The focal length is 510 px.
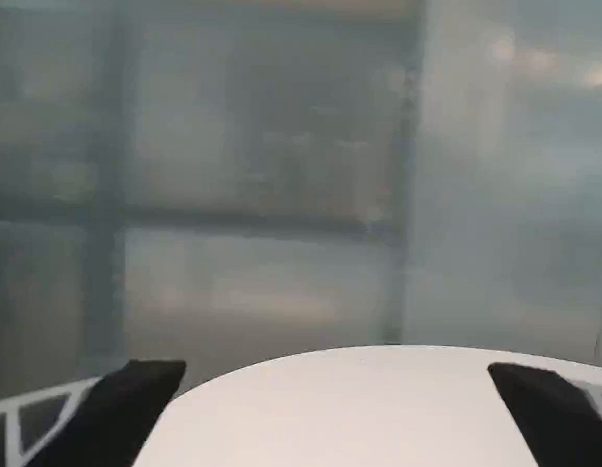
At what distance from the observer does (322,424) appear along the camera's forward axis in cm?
60.1

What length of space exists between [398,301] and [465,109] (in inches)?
16.27

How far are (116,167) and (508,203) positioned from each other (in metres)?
0.79

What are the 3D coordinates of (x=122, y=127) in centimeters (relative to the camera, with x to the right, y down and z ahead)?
(-34.2, -20.3, 97.2)

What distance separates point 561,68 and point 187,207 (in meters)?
0.82

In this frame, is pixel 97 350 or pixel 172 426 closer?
pixel 172 426

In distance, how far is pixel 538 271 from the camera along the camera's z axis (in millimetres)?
1037

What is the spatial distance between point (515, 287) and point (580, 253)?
166mm

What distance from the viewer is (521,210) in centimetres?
102.1

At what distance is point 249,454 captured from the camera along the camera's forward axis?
20.61 inches

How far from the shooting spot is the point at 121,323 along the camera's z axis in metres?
1.02

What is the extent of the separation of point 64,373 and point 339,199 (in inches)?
26.13

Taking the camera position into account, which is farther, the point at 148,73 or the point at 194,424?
the point at 148,73

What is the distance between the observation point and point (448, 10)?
97.3cm

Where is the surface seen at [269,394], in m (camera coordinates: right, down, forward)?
(-0.044, 0.218, 0.684)

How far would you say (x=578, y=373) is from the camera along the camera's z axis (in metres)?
0.81

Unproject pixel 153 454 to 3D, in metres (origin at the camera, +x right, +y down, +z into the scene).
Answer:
(-0.153, 0.226, 0.511)

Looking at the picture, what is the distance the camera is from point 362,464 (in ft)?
1.70

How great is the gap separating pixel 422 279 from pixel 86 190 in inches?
27.22

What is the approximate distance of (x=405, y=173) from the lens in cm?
100.5

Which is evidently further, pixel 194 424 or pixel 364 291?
pixel 364 291
